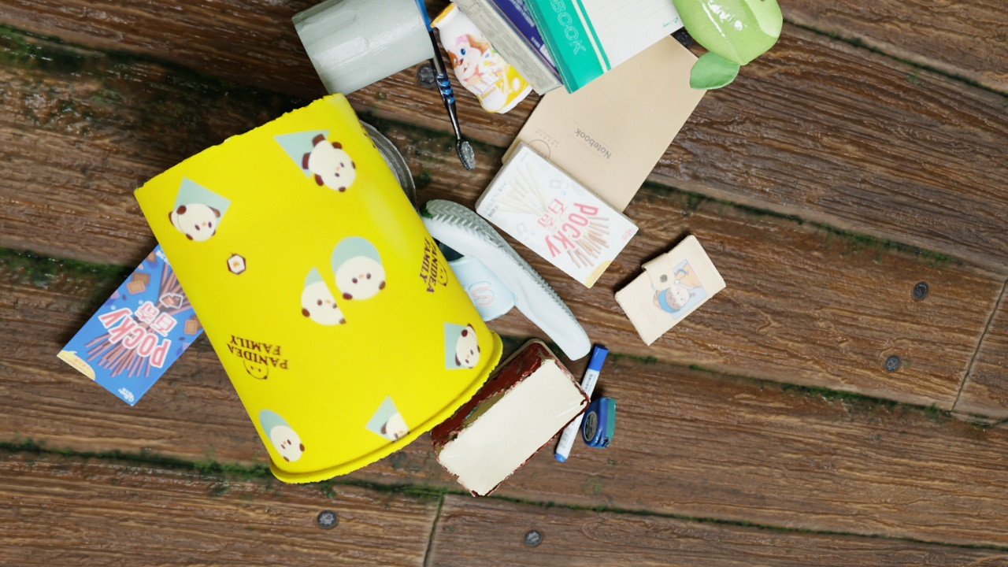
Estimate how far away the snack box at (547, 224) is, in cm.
76.0
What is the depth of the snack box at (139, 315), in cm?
70.5
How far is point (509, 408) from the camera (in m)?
0.754
